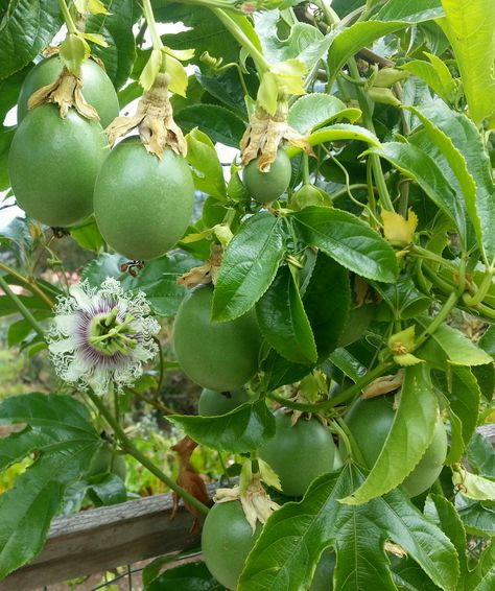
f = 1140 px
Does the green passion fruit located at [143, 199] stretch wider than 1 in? Yes.
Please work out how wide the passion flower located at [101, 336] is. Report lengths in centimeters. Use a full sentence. The true width of the passion flower located at [101, 336] is 6.4 cm.
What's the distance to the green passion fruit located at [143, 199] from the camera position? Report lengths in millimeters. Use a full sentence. The z-distance from the camera to the green passion fruit located at [143, 199] is 525 mm.
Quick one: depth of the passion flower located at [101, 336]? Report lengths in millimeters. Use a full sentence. The passion flower located at [101, 336] appears at a camera distance of 673 mm.
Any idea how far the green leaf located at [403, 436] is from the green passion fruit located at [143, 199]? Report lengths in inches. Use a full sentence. Between the green leaf located at [403, 436] and the green passion fruit located at [143, 199], the distance is 7.0 in.
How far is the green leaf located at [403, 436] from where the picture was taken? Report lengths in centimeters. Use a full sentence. Looking through the camera, the green leaf located at [403, 436] is about 57.1 cm away.
